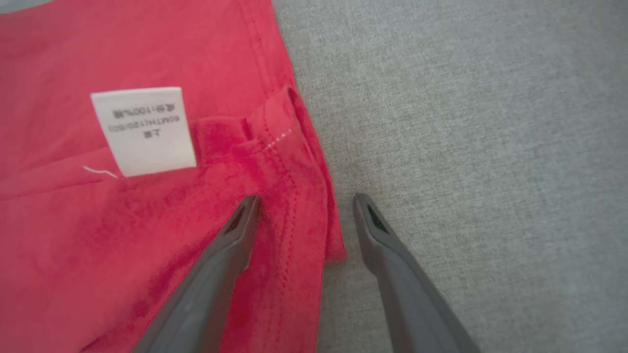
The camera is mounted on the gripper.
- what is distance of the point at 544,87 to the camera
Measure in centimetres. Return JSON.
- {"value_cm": 10.0}
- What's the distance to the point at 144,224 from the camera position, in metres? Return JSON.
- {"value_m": 0.114}
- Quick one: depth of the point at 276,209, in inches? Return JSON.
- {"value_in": 4.1}
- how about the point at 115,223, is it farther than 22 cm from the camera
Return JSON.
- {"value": false}
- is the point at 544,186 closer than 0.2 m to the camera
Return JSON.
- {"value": true}
